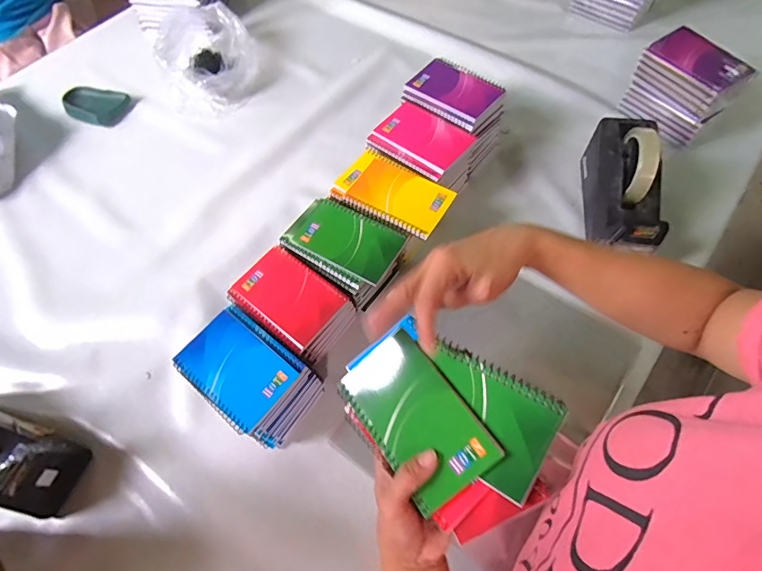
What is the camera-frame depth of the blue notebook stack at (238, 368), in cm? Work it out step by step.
Opposite edges: (196, 335), (299, 422)
Real span across the line of sight ~ 16.1 cm
Span in pixels = sqrt((299 - 196)**2 + (422 - 335)**2) = 135 px
Focal length ~ 420 px
Distance from the camera = focal length * real span / span in pixels = 420 * 16.1 / 135 = 50.1 cm
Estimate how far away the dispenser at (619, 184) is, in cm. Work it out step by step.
Opposite edges: (619, 118), (630, 248)
Real span across the line of sight ~ 18.1 cm
Span in pixels = sqrt((630 - 619)**2 + (248 - 118)**2) = 130 px
Distance from the camera = focal length * real span / span in pixels = 420 * 18.1 / 130 = 58.5 cm
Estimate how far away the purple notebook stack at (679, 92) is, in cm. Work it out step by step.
Opposite edges: (718, 45), (662, 136)
Real span across the line of sight ~ 16.9 cm
Span in pixels = sqrt((718 - 662)**2 + (136 - 45)**2) = 107 px
Distance from the camera = focal length * real span / span in pixels = 420 * 16.9 / 107 = 66.3 cm
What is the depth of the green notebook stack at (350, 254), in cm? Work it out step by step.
Opposite edges: (306, 208), (390, 276)
Real span across the line of sight ~ 14.8 cm
Span in pixels = sqrt((390 - 306)**2 + (276 - 208)**2) = 108 px
Distance from the camera = focal length * real span / span in pixels = 420 * 14.8 / 108 = 57.6 cm
